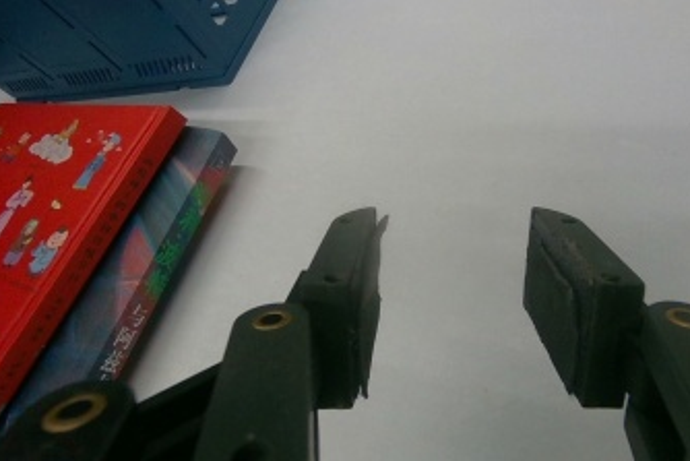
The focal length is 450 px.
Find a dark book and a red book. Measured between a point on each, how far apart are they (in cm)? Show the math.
Dark book: at (170, 244), depth ≈ 20.6 cm
Red book: at (48, 201), depth ≈ 21.3 cm
Gap across the image ≈ 6.6 cm
Depth gap = 21.3 − 20.6 = 0.7 cm
Distance = √(gap across the image² + depth gap²) = √(6.6² + 0.7²) = 6.6 cm
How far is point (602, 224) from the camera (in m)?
0.166
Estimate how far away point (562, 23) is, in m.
0.223
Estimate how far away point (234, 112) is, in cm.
27.8
